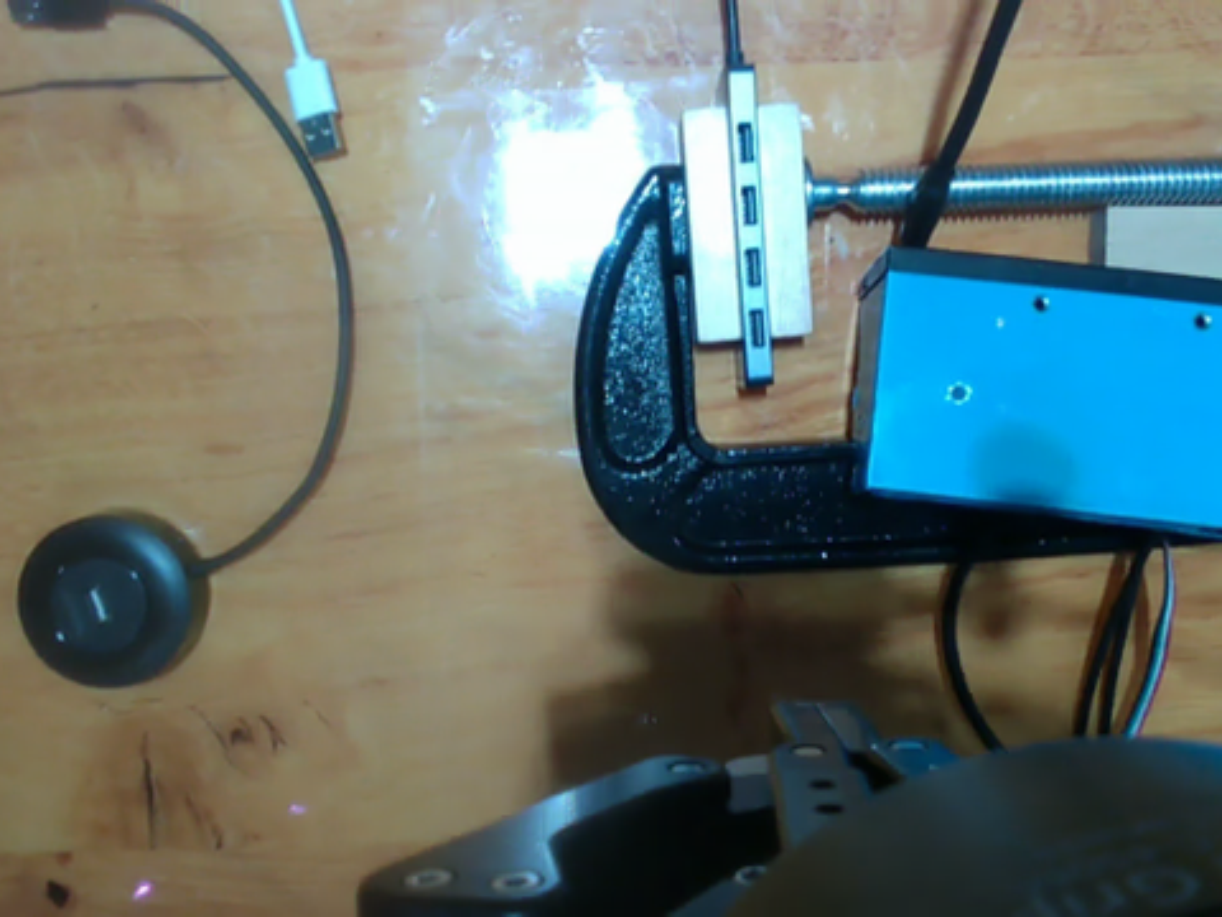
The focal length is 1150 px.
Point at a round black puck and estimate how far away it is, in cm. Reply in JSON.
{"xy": [113, 602], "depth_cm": 39.3}
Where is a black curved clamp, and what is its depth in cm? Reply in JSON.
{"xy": [752, 508], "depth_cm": 40.0}
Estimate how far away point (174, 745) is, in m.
0.417
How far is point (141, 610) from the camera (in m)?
0.393
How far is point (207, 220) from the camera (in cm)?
40.2
